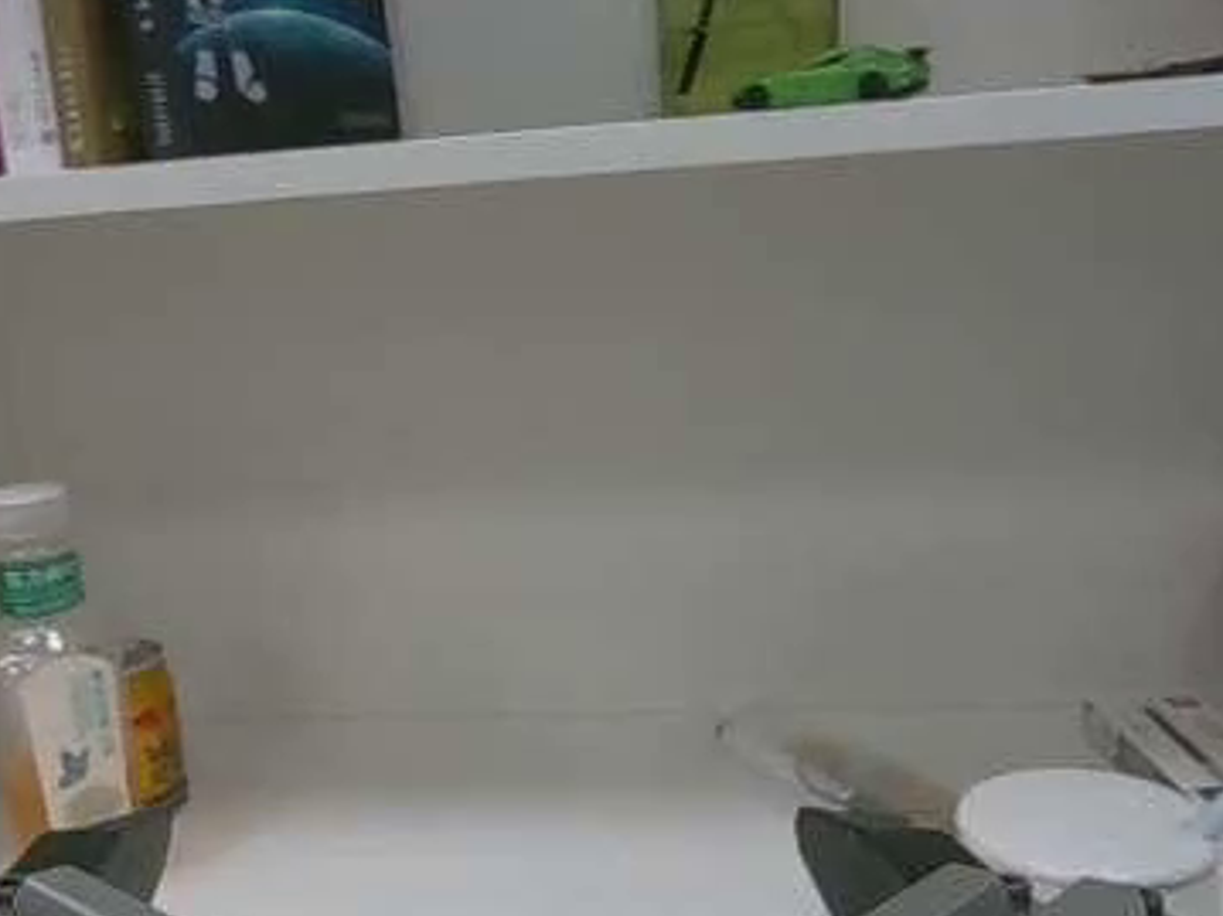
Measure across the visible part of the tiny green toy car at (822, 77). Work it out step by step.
Physical span ≈ 7.2 cm
Edge pixels: (745, 85), (928, 68)
Apparent span = √((928 − 745)² + (85 − 68)²) = 184 px
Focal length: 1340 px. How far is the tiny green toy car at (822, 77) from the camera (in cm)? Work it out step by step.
Depth = focal length × physical span ÷ apparent span = 1340 × 7.2 ÷ 184 = 52.4 cm
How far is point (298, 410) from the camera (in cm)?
78.3
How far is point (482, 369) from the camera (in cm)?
76.1
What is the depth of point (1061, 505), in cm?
73.3
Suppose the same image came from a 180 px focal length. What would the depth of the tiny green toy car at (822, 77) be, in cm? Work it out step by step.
Depth = focal length × physical span ÷ apparent span = 180 × 7.2 ÷ 184 = 7.0 cm
